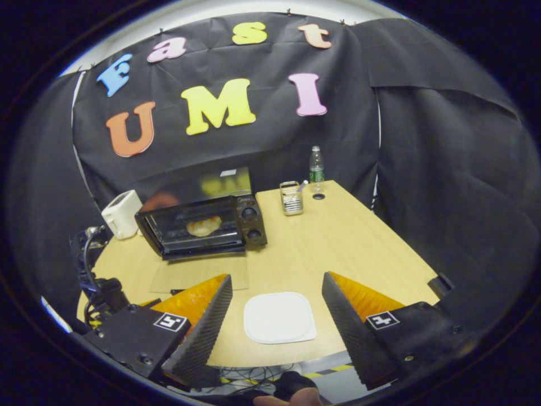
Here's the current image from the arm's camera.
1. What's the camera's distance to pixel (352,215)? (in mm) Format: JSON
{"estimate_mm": 588}
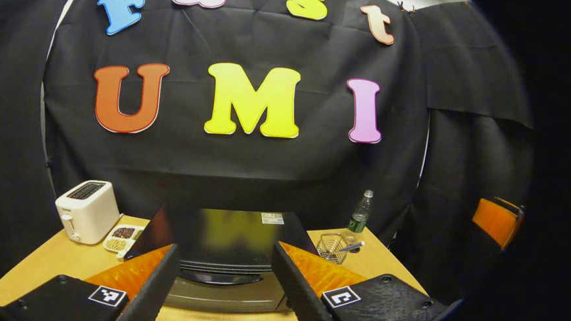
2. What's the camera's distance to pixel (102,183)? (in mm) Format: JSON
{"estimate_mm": 472}
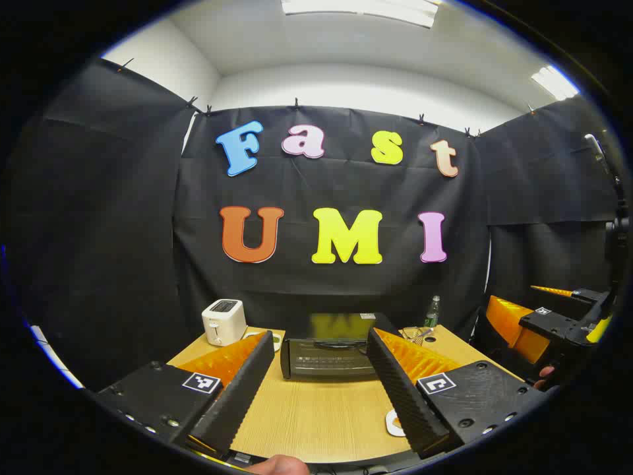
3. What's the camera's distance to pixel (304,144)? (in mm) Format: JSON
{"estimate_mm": 979}
